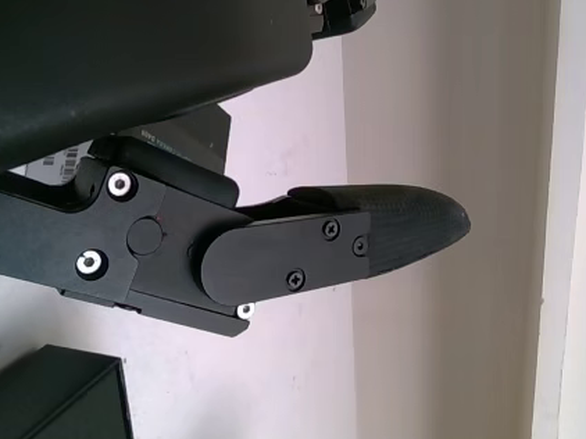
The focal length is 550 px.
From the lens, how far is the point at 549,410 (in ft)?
1.541

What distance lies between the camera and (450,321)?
19.48 inches

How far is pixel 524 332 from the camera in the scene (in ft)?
1.540

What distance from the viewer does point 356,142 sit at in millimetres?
477

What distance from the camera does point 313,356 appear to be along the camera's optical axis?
0.444 metres

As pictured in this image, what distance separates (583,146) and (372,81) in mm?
166

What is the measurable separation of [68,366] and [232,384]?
0.518 feet

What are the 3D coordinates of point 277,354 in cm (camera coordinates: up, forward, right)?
(-9.3, 38.0, -1.1)

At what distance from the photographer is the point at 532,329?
0.465m

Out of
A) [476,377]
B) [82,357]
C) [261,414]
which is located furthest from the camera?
[476,377]

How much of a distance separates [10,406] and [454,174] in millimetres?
377

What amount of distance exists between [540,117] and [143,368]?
1.101ft

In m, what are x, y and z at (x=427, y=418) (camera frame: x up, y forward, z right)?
(-0.189, 0.534, 0.127)

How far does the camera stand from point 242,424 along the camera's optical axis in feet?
1.107

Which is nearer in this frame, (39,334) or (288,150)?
(39,334)

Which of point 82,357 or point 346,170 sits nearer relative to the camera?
point 82,357

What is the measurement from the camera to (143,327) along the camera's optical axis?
0.242 m
